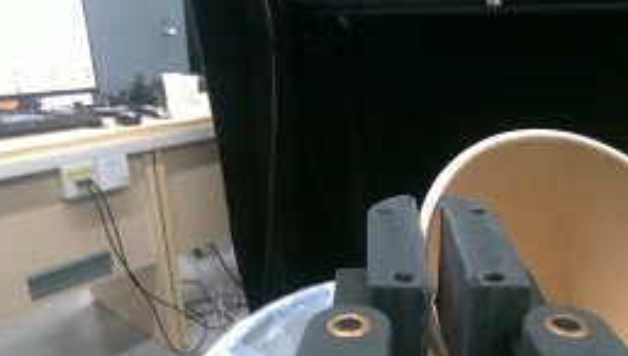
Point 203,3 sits 1.27 meters from the camera.
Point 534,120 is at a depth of 1.05 meters.
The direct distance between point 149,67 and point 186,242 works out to 3.21 meters.
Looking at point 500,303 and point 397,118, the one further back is point 397,118.
